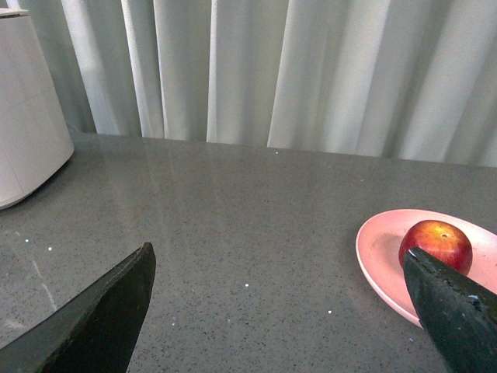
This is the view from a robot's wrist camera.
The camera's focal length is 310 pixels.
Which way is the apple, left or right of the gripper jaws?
right
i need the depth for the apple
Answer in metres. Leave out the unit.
0.363
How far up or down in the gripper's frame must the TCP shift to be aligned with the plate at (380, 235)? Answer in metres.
down 0.223
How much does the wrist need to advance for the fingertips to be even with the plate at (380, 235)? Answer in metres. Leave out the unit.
0.295
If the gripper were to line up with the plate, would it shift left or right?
right
